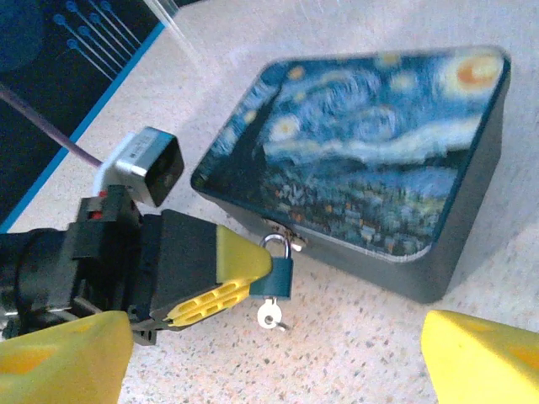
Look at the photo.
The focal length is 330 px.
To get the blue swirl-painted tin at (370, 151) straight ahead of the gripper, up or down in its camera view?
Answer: Up.
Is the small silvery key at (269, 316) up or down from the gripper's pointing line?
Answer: Down.
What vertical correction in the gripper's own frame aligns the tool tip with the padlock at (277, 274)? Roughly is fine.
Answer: 2 in down.
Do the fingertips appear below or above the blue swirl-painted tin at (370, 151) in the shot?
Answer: Below.
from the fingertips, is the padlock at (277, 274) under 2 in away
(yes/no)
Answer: No.
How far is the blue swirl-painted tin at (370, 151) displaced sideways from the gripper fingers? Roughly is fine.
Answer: 2 in to the right.
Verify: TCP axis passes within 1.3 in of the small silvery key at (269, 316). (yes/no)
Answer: No.
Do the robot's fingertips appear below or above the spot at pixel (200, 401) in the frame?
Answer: Above.
